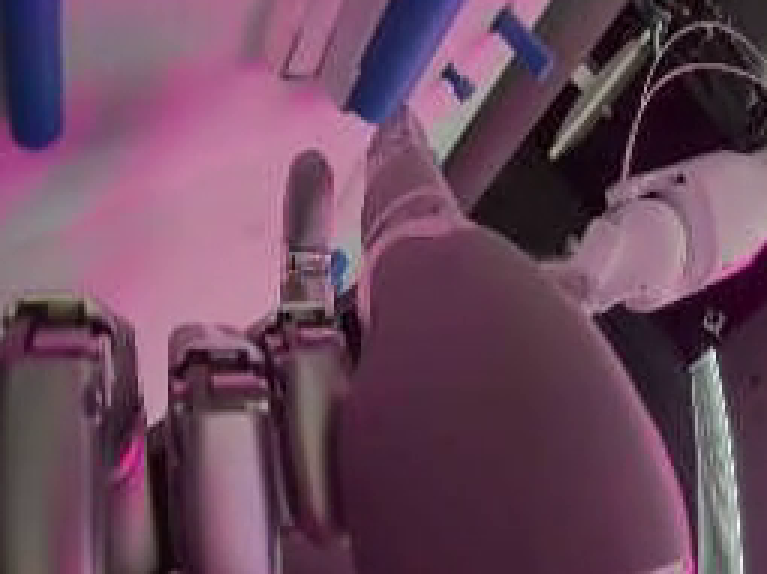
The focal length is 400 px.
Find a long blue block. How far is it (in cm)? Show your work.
Location: (407, 28)
Edges: (380, 21), (435, 52)
Apparent span = sqrt((435 - 380)**2 + (52 - 21)**2) = 63 px
Physical span ~ 2.4 cm
Depth = focal length * physical span / apparent span = 400 * 2.4 / 63 = 15.2 cm
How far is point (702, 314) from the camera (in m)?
2.415
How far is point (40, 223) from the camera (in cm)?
10.5
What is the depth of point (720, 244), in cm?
31.6
